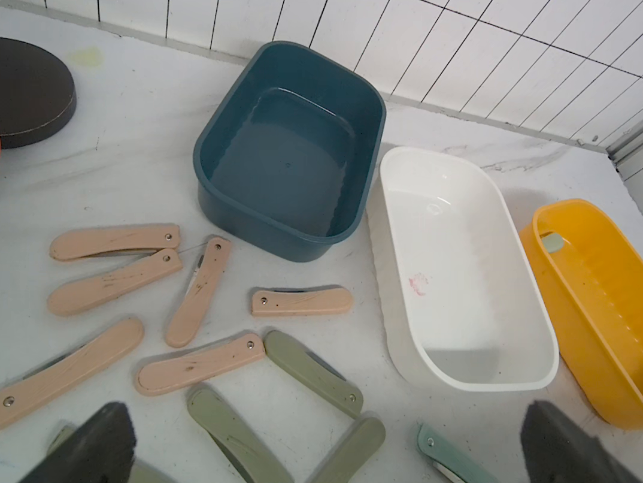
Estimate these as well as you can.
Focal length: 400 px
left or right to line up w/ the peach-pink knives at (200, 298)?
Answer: Left.
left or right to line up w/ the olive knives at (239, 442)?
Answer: Left.
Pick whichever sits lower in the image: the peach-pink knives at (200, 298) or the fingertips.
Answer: The fingertips.
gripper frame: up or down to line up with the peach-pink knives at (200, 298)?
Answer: Down.
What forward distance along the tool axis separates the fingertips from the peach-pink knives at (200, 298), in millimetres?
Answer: 204 millimeters.
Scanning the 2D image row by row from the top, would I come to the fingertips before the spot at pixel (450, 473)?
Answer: Yes.
